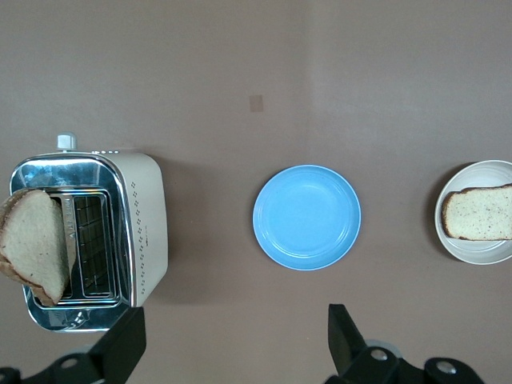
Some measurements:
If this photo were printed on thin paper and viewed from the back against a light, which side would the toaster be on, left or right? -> Right
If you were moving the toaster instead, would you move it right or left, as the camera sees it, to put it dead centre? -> Right
